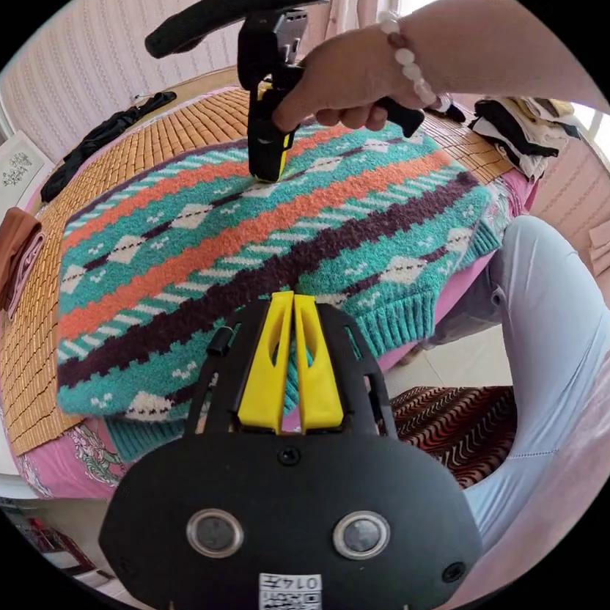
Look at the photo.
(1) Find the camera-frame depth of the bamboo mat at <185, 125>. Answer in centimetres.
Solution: 34 cm
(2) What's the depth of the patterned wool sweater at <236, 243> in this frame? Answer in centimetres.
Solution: 16 cm
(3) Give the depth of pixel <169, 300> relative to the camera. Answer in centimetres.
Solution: 14 cm
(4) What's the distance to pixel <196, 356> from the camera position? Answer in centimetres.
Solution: 13 cm
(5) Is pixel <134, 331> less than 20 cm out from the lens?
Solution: yes
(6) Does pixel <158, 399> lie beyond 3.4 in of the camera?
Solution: yes
